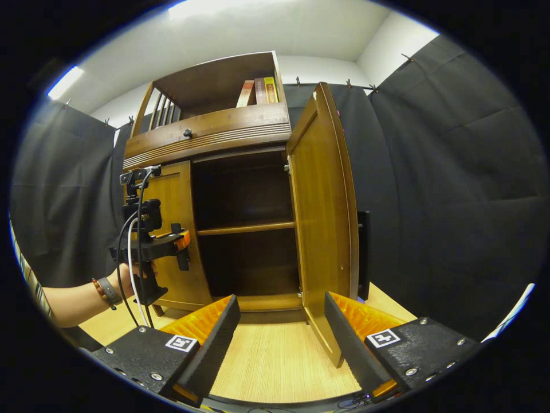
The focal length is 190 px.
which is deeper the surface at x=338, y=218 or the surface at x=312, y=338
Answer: Looks like the surface at x=312, y=338.
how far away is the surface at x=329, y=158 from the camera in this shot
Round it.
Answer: Around 20 centimetres.
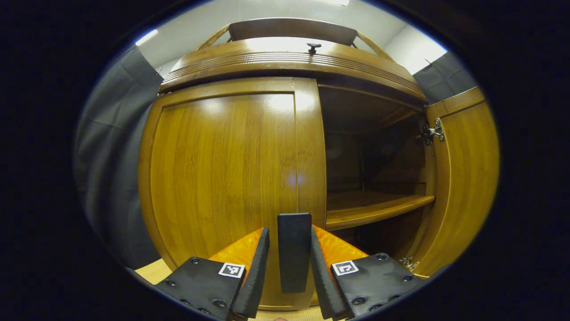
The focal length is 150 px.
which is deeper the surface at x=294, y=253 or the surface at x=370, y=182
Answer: Looks like the surface at x=370, y=182.
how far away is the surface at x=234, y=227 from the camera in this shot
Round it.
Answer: Around 15 centimetres.
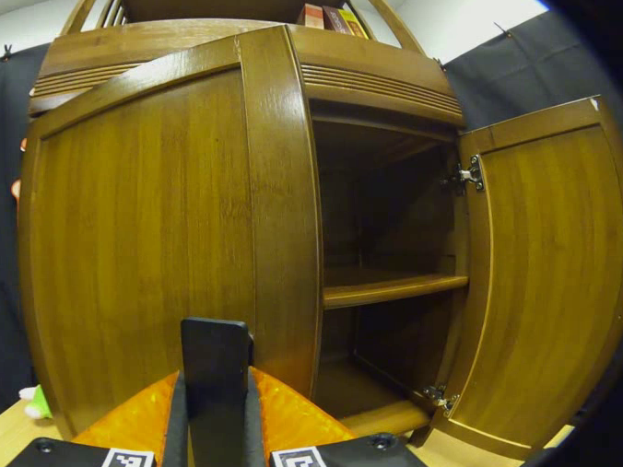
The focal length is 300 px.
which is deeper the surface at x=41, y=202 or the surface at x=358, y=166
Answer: Looks like the surface at x=358, y=166.
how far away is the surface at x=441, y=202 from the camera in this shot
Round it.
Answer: Around 44 centimetres.
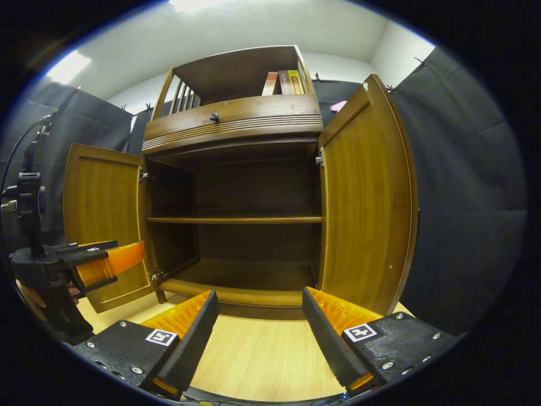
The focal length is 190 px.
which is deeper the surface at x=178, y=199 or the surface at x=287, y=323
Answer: Looks like the surface at x=178, y=199.
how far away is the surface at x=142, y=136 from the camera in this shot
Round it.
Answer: Around 106 centimetres.
